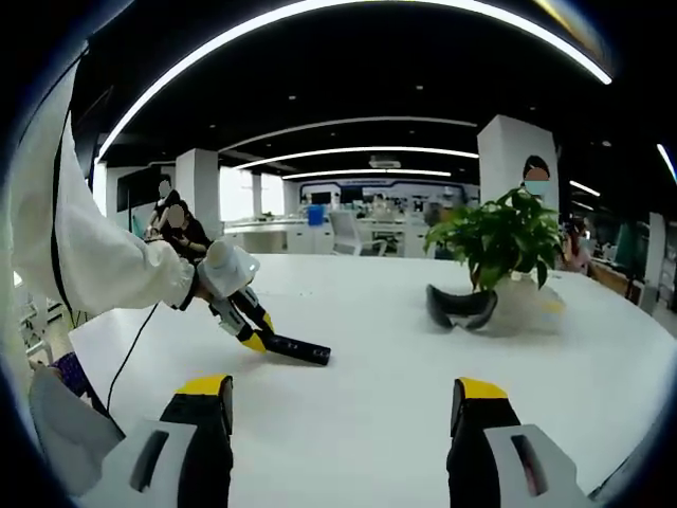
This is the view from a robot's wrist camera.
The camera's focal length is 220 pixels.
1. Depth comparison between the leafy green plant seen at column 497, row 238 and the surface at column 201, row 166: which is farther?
That would be the surface at column 201, row 166.
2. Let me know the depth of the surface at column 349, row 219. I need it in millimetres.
2062 millimetres or so.
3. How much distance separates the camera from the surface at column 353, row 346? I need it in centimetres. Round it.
The surface at column 353, row 346 sits about 41 centimetres away.
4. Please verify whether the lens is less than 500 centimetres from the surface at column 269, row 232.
yes
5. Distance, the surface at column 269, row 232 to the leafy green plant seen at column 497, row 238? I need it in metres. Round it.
Best guess: 2.94 metres.
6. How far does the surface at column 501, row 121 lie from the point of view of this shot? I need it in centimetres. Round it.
Roughly 166 centimetres.
